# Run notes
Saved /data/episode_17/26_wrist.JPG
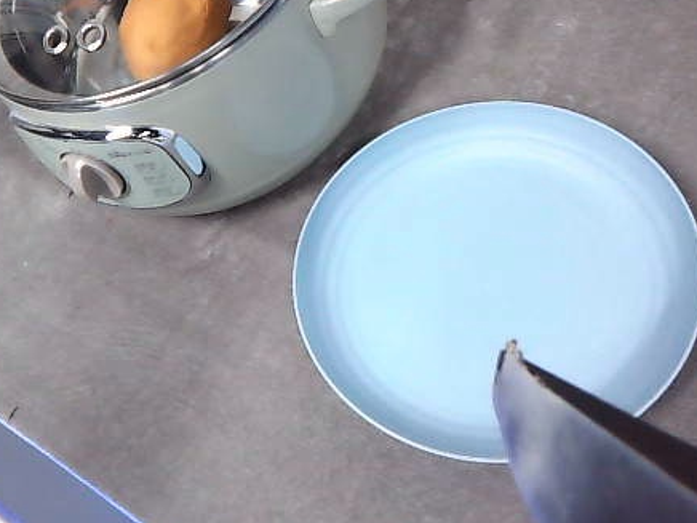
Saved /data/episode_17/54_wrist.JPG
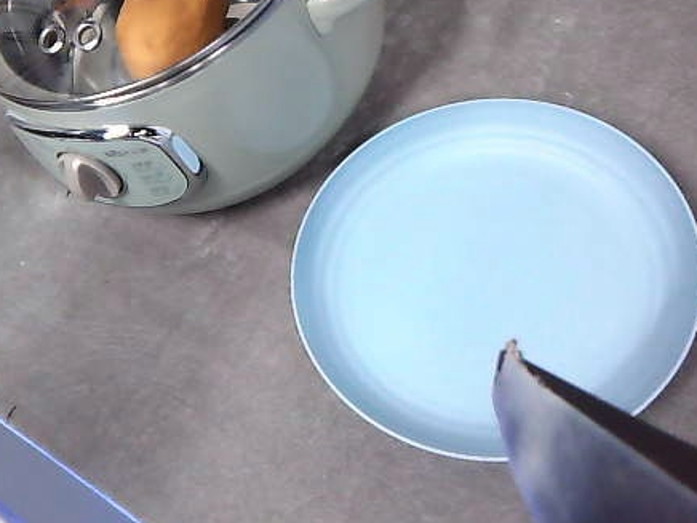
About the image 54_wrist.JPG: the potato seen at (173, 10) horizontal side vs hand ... left
